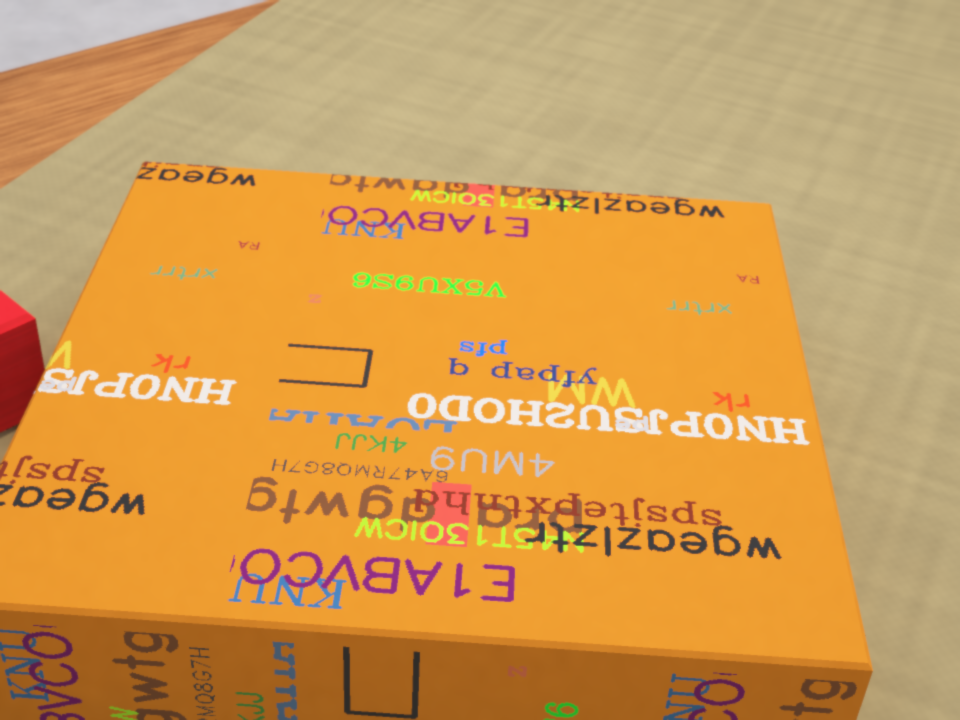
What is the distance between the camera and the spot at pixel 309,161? 390 millimetres
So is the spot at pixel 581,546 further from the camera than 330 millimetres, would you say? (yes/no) no
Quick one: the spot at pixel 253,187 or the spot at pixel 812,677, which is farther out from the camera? the spot at pixel 253,187
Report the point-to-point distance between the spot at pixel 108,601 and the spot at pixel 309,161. 195 millimetres
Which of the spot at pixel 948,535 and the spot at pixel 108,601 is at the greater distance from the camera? the spot at pixel 948,535
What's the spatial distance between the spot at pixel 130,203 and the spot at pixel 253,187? 27 millimetres
